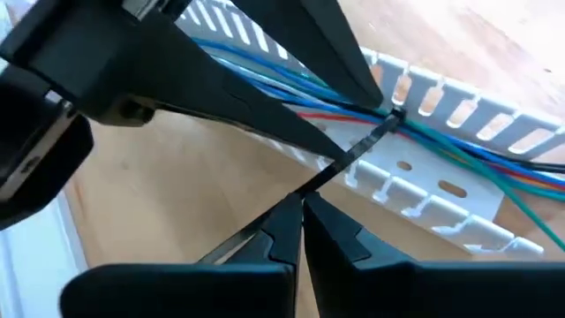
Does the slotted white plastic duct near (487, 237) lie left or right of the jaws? right
